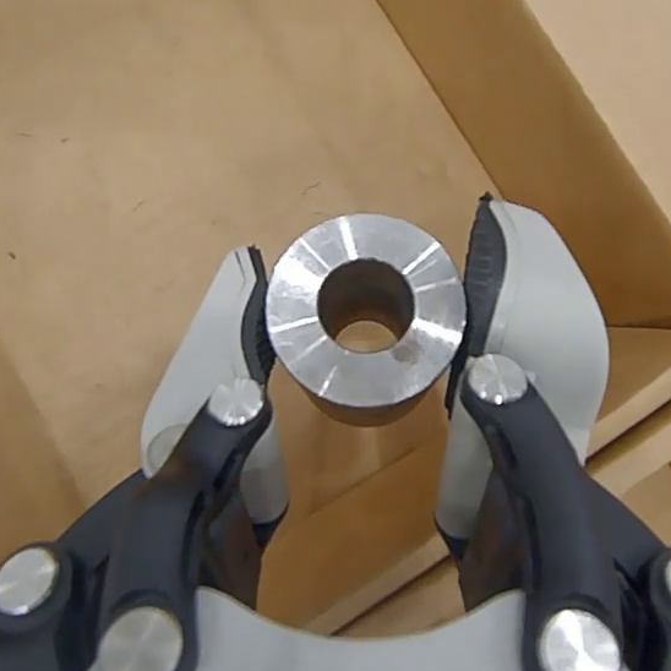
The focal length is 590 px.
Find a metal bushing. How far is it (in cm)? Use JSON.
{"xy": [360, 258], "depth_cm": 11.3}
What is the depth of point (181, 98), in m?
0.199
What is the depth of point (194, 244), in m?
0.193
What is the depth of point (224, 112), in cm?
19.9
